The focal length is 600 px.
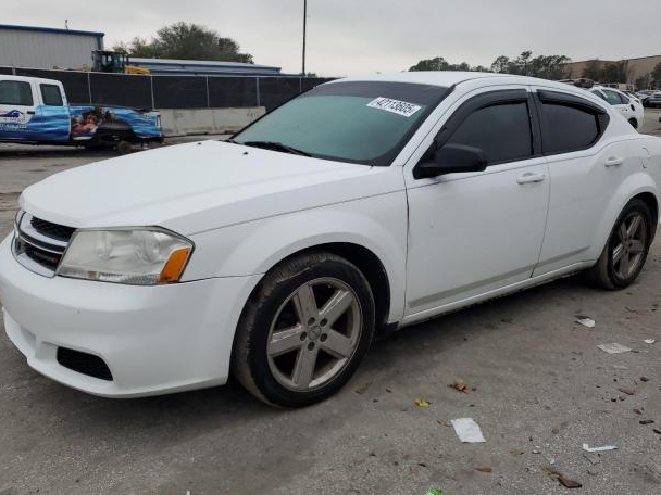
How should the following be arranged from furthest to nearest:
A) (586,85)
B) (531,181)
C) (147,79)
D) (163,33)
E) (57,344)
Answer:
(163,33), (147,79), (586,85), (531,181), (57,344)

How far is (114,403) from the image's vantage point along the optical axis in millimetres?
3015

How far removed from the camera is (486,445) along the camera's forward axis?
108 inches

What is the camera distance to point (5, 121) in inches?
558

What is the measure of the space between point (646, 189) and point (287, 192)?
3247 mm

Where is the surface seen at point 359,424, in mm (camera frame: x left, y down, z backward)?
(-138, 851, -2875)

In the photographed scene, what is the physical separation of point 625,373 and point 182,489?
2.53 meters

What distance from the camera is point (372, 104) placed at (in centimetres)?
364

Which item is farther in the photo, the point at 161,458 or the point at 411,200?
the point at 411,200

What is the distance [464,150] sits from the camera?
310 cm

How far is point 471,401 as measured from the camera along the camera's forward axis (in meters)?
3.12

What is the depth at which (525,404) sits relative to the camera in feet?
10.2

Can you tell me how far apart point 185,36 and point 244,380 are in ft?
236

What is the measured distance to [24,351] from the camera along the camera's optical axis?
2756mm

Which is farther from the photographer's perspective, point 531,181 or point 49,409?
point 531,181

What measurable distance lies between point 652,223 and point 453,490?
11.4 ft

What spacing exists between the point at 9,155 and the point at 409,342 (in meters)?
14.8

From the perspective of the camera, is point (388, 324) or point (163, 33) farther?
point (163, 33)

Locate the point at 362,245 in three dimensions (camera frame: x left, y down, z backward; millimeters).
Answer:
(-160, -8, -2995)

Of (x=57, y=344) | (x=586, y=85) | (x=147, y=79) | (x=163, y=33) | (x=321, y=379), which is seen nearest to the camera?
(x=57, y=344)

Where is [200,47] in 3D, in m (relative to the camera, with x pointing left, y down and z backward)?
(14.61, -22.56, -67.50)

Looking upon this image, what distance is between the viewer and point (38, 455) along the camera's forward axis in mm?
2600

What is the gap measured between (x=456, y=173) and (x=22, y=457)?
2497 millimetres
